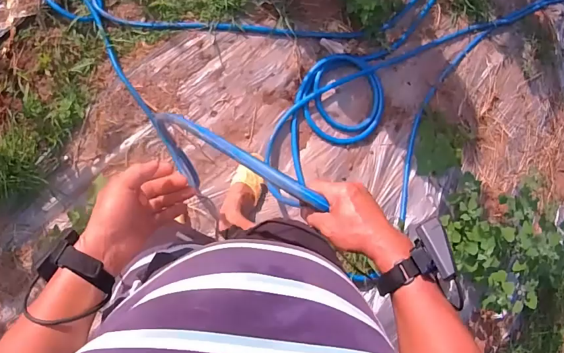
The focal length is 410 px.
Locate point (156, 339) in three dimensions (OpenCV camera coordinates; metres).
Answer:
(-0.079, 0.106, 0.241)

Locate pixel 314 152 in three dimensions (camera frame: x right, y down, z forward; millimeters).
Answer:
(110, -81, 1392)

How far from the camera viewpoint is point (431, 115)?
1.460 meters

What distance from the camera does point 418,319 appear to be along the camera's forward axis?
41.8 centimetres

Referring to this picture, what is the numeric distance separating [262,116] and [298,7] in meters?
0.455

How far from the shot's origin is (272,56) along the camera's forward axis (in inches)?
53.81

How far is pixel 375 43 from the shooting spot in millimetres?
1471

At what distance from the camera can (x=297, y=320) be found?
0.291 meters

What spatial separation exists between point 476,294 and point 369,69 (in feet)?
3.055

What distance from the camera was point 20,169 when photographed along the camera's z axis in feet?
3.684

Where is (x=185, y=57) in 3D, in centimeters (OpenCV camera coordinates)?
(-30.9, -40.2, 130.2)

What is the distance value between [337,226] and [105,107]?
3.336 ft

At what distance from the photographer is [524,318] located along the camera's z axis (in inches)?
58.86

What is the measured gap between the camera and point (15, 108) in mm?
1142

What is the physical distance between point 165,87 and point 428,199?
3.268 feet

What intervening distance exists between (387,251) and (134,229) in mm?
299

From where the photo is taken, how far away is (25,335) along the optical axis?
336 millimetres
